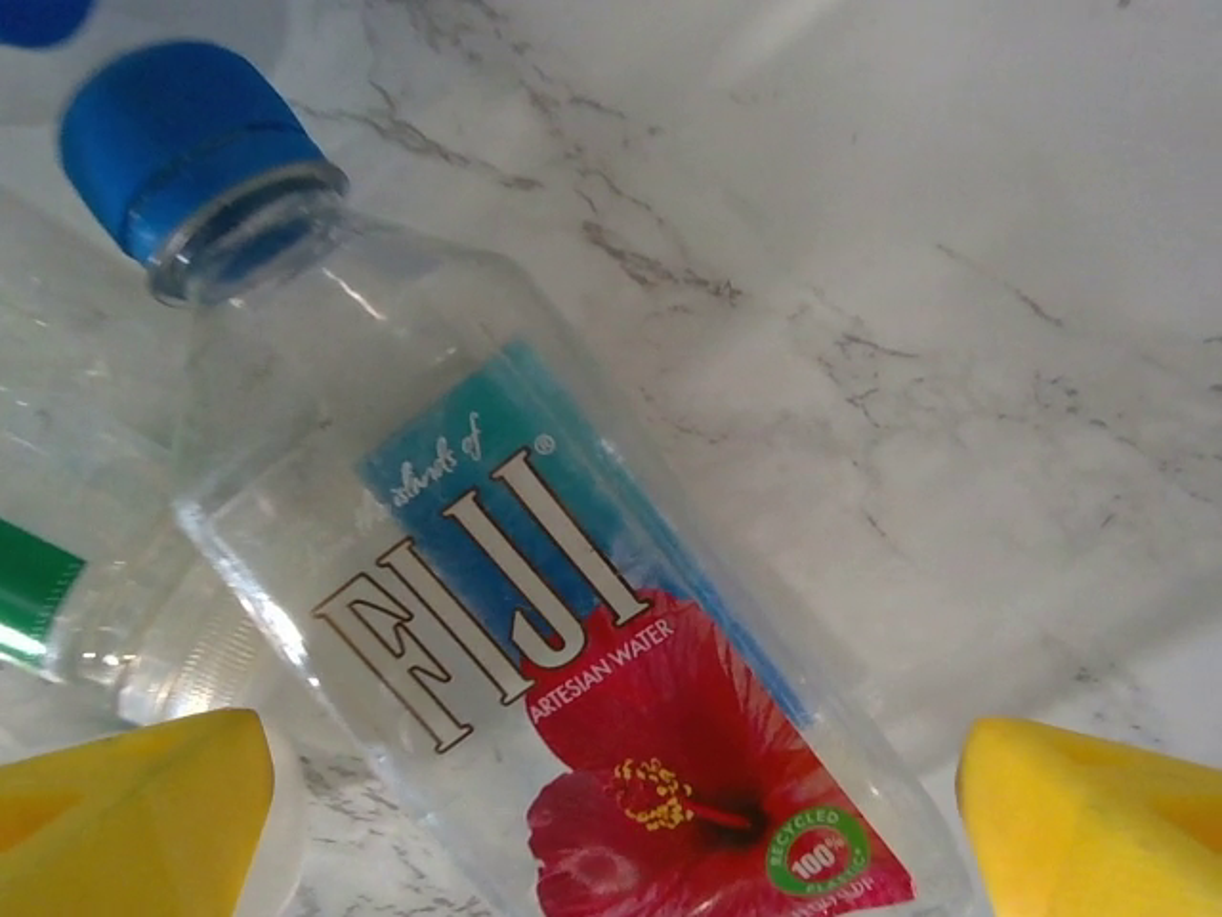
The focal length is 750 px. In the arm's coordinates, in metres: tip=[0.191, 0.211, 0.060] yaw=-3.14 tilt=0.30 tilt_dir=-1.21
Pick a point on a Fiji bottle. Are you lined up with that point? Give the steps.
Fiji bottle: pixel (573, 631)
Where the gripper would land: (615, 755)
Gap right in the picture ≈ -0.005 m
Gap up in the picture ≈ 0.017 m
Picture right, in the arm's axes = (cos(yaw), sin(yaw)) = (cos(-3.14), sin(-3.14)) = (-1.000, -0.002)
Picture up, in the arm's axes = (-sin(yaw), cos(yaw)) = (0.002, -1.000)
Move = gap right × picture right + gap up × picture up = -0.005 × (-1.000, -0.002) + 0.017 × (0.002, -1.000) = (0.005, -0.017) m
Goal = tip + move = (0.191, 0.211) + (0.005, -0.017) = (0.196, 0.194) m
Distance to move = √(0.005² + (-0.017)²) = 0.018 m
Lined up (within 0.02 m)? 0.018 < 0.02, so yes
